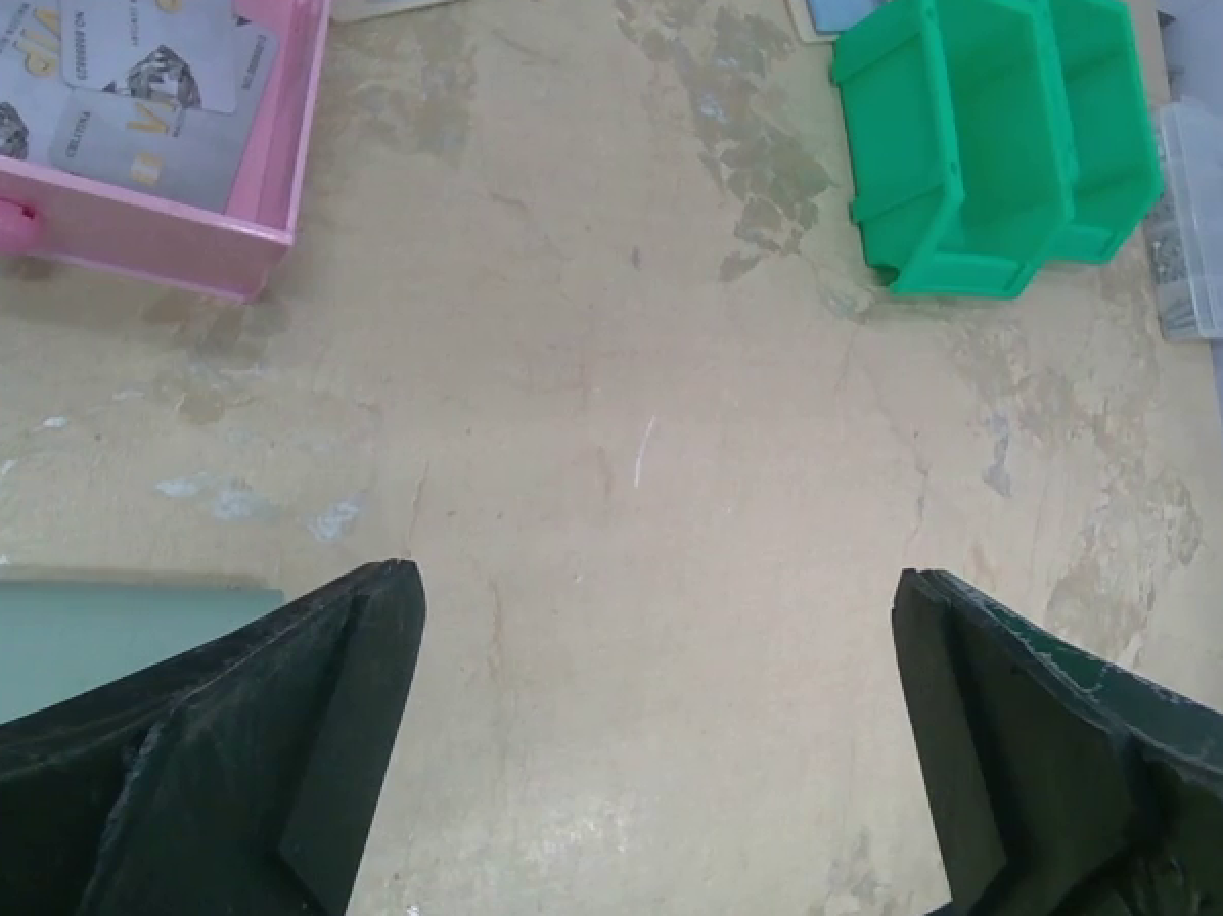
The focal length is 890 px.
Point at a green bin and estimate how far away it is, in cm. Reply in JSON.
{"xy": [933, 95], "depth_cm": 48.4}
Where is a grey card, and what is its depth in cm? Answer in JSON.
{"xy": [150, 17], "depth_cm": 32.0}
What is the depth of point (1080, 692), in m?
0.089
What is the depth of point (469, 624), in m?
0.370
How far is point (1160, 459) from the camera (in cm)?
73.5
